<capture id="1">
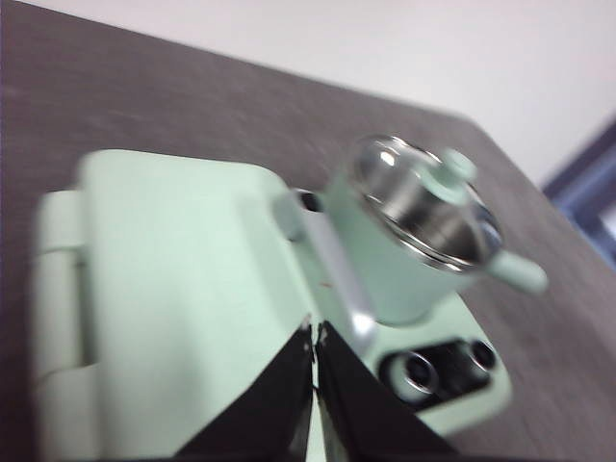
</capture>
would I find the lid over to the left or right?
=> right
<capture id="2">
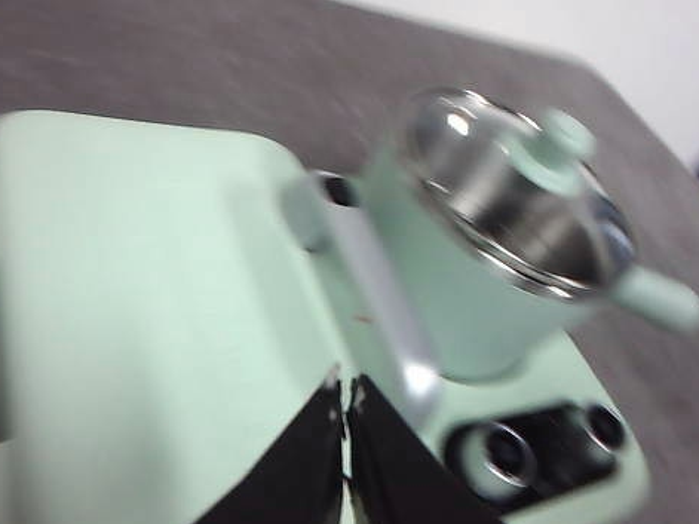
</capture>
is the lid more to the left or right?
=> right
